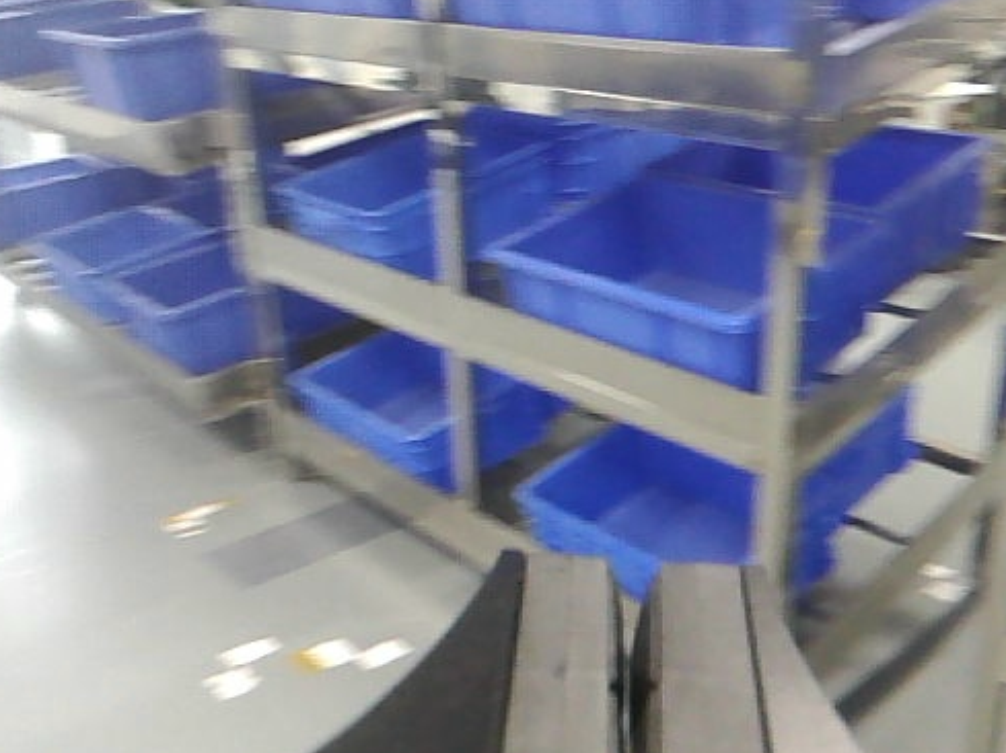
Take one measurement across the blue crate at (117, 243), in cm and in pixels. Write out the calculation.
True span ≈ 33.8 cm
Edges: (66, 292), (154, 208)
Apparent span = √((154 − 66)² + (292 − 208)²) = 122 px
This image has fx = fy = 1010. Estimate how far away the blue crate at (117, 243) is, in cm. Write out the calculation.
Depth = focal length × true span ÷ apparent span = 1010 × 33.8 ÷ 122 = 279.8 cm
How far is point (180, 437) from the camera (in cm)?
245.9
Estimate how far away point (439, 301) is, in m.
1.68
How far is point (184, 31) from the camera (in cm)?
202.9
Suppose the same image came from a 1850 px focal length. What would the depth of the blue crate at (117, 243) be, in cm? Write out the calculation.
Depth = focal length × true span ÷ apparent span = 1850 × 33.8 ÷ 122 = 512.5 cm
